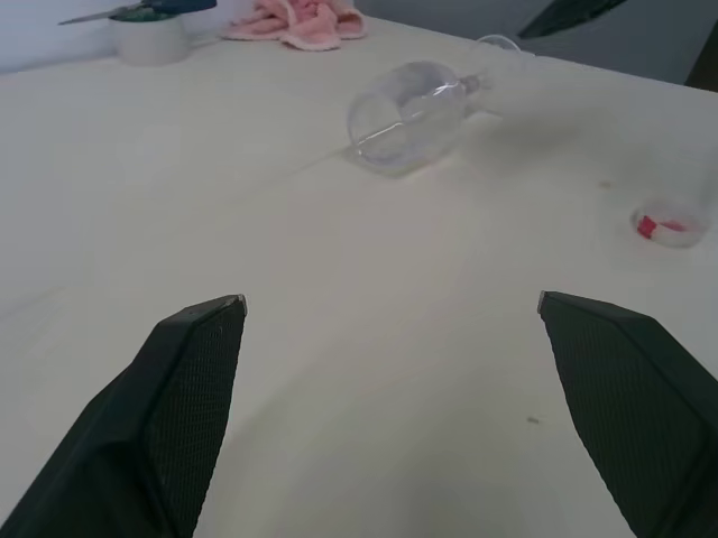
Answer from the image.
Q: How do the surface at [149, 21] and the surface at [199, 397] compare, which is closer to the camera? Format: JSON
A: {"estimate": "surface at [199, 397]"}
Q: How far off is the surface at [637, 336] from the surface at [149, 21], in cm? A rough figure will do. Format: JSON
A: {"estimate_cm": 59}
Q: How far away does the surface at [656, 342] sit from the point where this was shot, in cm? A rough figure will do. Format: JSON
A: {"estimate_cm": 7}
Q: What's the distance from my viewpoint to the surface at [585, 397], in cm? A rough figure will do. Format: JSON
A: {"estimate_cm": 8}
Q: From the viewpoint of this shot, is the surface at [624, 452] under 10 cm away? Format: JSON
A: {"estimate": true}
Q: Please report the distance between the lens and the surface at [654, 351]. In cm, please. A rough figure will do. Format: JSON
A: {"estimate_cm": 7}
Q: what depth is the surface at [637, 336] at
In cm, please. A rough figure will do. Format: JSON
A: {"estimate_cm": 7}
